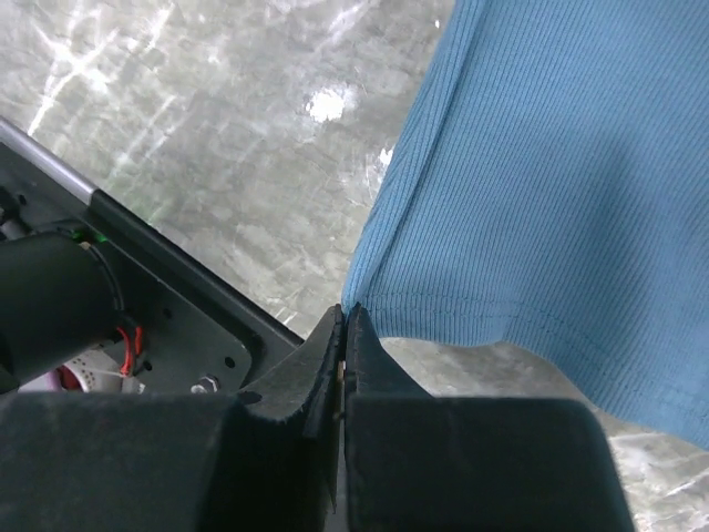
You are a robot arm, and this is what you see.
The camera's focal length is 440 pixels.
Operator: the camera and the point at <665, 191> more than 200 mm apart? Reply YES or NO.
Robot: NO
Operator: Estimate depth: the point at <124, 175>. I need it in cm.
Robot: 21.1 cm
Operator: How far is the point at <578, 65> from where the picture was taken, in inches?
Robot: 5.2 in
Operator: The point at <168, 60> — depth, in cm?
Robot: 18.1 cm
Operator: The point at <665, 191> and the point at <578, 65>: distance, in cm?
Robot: 4.7 cm
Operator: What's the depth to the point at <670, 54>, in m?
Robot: 0.122 m
